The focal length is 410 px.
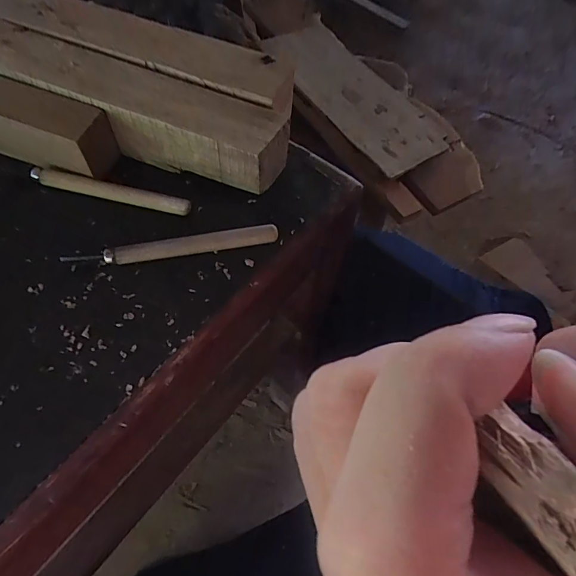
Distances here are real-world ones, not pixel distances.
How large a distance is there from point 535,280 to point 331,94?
0.833 meters

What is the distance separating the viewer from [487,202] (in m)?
1.267

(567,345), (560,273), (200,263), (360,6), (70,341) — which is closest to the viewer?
(567,345)

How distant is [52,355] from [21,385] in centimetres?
2.1

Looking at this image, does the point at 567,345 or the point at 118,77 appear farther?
the point at 118,77

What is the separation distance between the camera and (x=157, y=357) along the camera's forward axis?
0.771 feet

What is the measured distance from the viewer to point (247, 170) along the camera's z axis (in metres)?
0.265

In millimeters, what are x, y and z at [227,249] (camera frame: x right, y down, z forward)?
(-39, -25, 267)

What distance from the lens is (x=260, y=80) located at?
0.279 metres

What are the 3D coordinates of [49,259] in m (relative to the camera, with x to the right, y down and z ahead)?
(-0.149, -0.018, 0.258)

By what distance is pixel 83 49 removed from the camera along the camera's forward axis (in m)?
0.283

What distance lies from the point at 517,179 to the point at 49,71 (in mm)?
1359

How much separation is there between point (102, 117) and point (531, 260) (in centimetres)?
121.1

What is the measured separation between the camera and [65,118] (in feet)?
0.850

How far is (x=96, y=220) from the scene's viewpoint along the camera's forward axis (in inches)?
10.75

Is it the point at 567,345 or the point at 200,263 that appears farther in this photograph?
the point at 200,263

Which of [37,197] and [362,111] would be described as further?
[362,111]

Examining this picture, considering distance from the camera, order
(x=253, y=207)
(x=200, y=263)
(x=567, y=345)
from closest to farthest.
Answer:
(x=567, y=345) → (x=200, y=263) → (x=253, y=207)

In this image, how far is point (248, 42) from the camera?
0.707 metres

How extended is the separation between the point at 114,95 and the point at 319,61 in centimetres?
53.1

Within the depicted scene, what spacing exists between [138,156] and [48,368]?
0.512 ft

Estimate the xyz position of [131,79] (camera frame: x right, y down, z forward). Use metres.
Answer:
(-0.103, -0.138, 0.273)

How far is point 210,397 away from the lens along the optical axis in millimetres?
414
